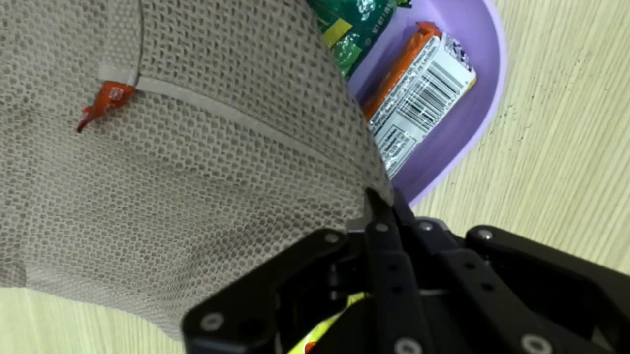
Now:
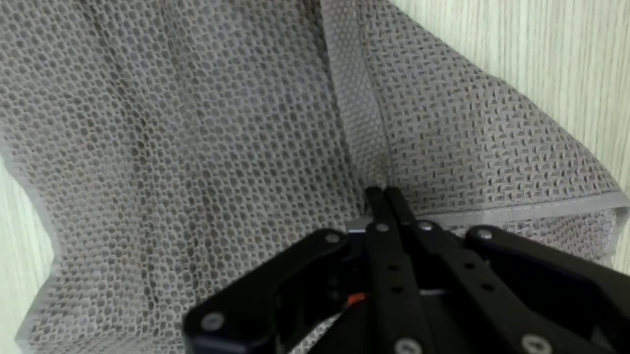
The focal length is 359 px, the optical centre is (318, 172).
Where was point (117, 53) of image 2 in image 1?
out of view
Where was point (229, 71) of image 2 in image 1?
out of view
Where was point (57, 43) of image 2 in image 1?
out of view
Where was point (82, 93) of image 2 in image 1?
out of view
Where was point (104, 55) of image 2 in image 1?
out of view
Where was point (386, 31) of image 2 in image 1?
out of view
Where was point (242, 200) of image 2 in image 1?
out of view
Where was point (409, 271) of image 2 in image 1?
on the gripper
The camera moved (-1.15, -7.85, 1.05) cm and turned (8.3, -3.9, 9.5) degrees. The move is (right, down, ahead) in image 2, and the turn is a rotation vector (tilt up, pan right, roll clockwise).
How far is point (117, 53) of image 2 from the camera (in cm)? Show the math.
Same point in image 1: out of view, so can't triangulate
Depth by eye ~ 18.2 cm
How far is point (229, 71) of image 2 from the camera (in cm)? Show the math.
Same point in image 1: out of view, so can't triangulate
Depth by eye ~ 17.4 cm
